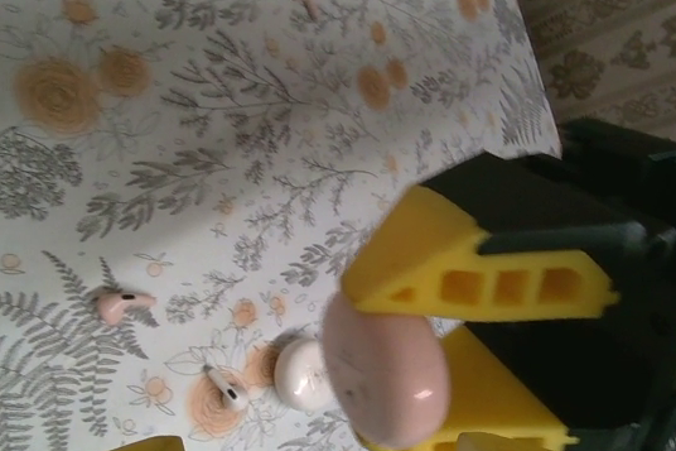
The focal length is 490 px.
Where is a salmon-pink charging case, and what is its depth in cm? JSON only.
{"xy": [385, 360], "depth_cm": 12.4}
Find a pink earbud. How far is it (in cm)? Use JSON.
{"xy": [112, 306], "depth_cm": 25.8}
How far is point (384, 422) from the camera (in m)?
0.129
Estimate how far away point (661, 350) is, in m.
0.133
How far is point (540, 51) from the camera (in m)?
0.687
